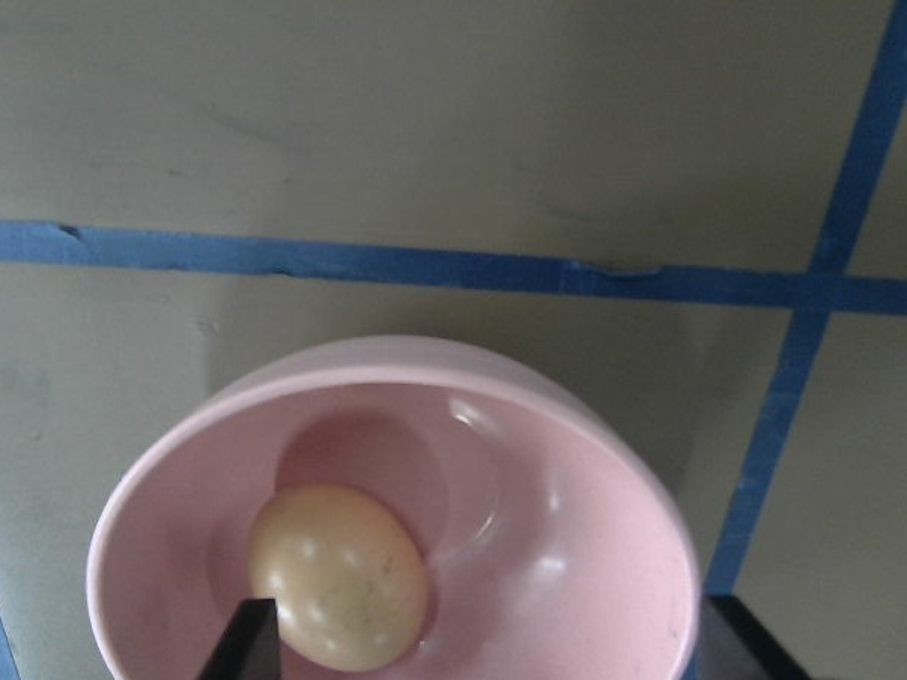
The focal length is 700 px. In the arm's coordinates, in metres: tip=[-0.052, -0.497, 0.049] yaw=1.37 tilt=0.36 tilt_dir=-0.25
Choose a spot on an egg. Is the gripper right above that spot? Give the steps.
Egg: pixel (333, 555)
Spot straight below the gripper: (476, 508)
Gap right in the image ~ -0.038 m
Gap up in the image ~ -0.001 m
Image right, in the arm's axes = (cos(yaw), sin(yaw)) = (cos(1.37), sin(1.37)) = (0.199, 0.980)
Image up, in the arm's axes = (-sin(yaw), cos(yaw)) = (-0.980, 0.199)
Move = gap right * image right + gap up * image up = -0.038 * (0.199, 0.980) + (-0.001) * (-0.980, 0.199) = (-0.007, -0.037) m
Target = tip + move = (-0.052, -0.497) + (-0.007, -0.037) = (-0.059, -0.534) m
Distance to move = sqrt((-0.007)**2 + (-0.037)**2) = 0.038 m
Lined up (within 0.02 m)? 0.038 >= 0.02, so no
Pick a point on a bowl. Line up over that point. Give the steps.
Bowl: pixel (548, 533)
Spot straight below the gripper: (476, 508)
Gap right in the image ~ 0.019 m
Gap up in the image ~ -0.002 m
Image right, in the arm's axes = (cos(yaw), sin(yaw)) = (cos(1.37), sin(1.37)) = (0.199, 0.980)
Image up, in the arm's axes = (-sin(yaw), cos(yaw)) = (-0.980, 0.199)
Move = gap right * image right + gap up * image up = 0.019 * (0.199, 0.980) + (-0.002) * (-0.980, 0.199) = (0.006, 0.018) m
Target = tip + move = (-0.052, -0.497) + (0.006, 0.018) = (-0.046, -0.479) m
Distance to move = sqrt(0.006**2 + 0.018**2) = 0.019 m
Already lined up (within 0.02 m)? 0.019 < 0.02, so yes
